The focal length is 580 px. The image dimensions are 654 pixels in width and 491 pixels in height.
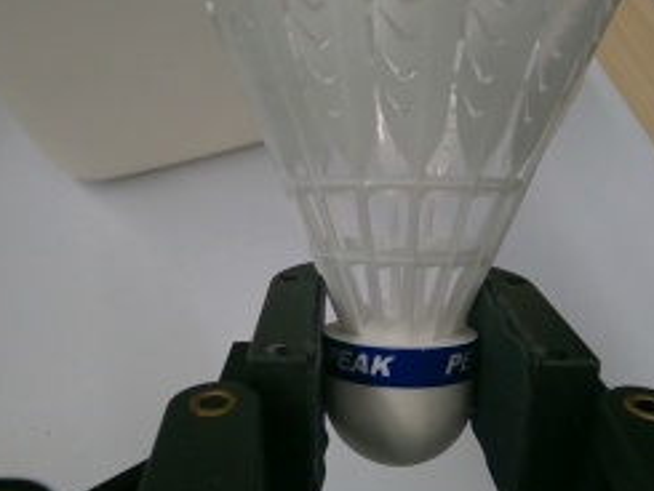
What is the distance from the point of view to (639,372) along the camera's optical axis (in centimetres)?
29.3

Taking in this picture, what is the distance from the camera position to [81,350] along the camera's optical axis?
0.969 feet

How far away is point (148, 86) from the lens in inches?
10.68

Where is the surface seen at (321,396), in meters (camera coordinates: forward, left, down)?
(0.081, 0.001, 0.021)

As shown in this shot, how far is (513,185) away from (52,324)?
28.3 centimetres

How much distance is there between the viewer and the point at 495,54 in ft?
0.228

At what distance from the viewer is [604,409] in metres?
0.066

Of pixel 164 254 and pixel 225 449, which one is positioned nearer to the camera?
pixel 225 449

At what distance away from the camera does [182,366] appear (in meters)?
0.291

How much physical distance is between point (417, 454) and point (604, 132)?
13.05 inches

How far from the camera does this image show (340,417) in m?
0.088

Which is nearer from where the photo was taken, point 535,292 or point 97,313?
point 535,292

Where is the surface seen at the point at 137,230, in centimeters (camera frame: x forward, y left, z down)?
(32.6, 10.5, -0.8)

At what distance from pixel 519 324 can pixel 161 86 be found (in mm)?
236

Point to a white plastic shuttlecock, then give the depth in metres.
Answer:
[409, 148], 0.074 metres

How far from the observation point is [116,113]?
281 millimetres

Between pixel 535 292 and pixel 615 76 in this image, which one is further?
pixel 615 76

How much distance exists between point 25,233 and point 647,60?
42.3cm
